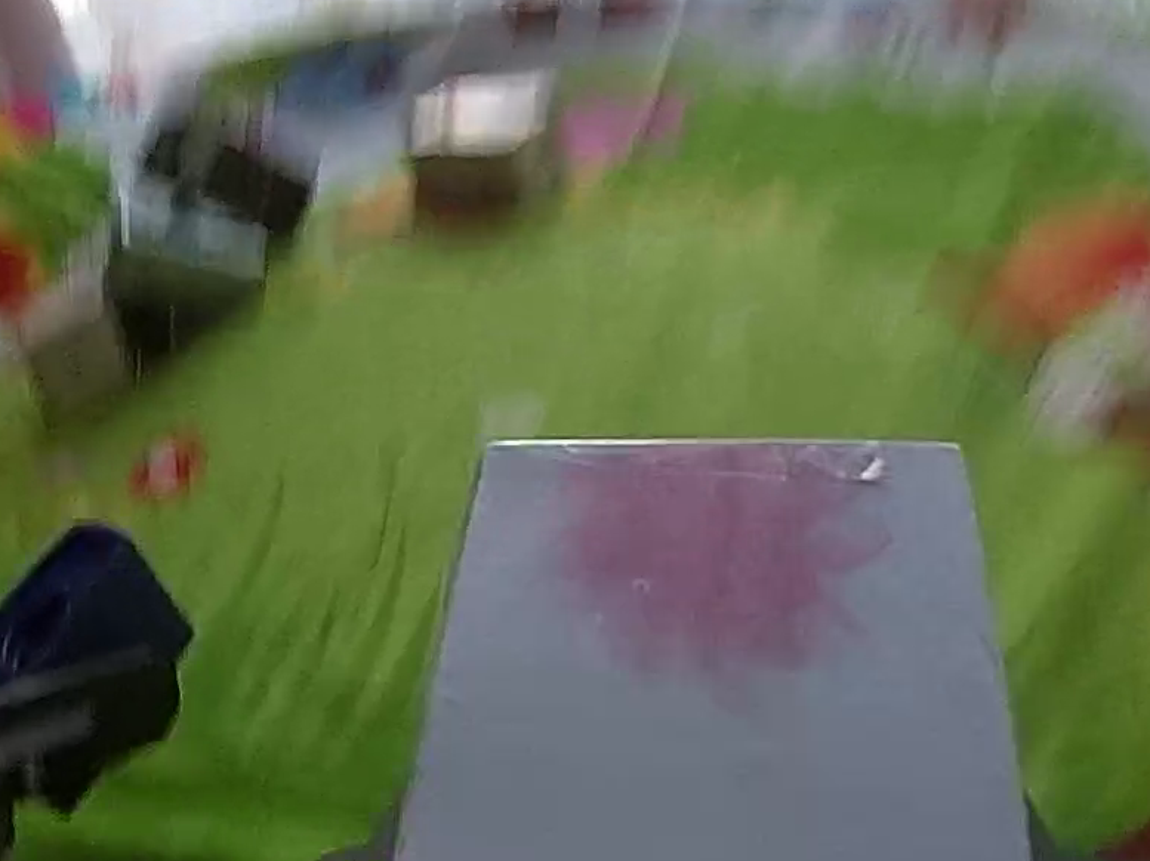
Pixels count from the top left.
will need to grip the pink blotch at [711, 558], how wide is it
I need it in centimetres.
3.4 centimetres
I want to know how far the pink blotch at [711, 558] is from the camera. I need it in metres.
0.106 metres
